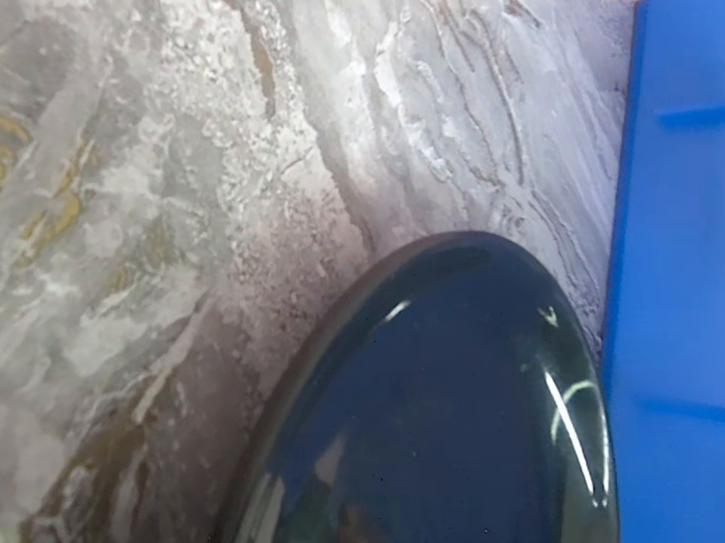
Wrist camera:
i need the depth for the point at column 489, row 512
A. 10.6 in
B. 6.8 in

B. 6.8 in

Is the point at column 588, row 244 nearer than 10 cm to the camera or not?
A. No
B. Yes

A. No

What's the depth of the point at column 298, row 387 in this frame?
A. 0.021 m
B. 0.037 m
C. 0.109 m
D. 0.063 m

C. 0.109 m

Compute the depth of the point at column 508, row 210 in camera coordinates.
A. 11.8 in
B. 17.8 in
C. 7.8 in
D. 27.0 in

C. 7.8 in

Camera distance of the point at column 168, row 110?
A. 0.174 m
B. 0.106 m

B. 0.106 m

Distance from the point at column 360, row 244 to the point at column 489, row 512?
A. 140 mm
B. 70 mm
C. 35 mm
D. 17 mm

B. 70 mm

